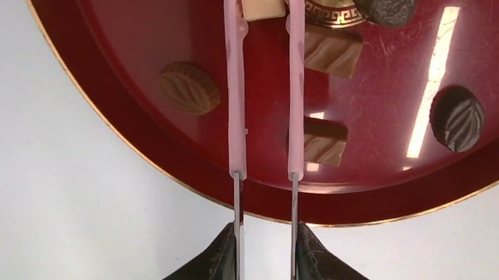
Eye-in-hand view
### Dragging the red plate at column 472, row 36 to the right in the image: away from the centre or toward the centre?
Away from the centre.

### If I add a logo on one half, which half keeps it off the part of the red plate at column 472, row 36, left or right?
Left.

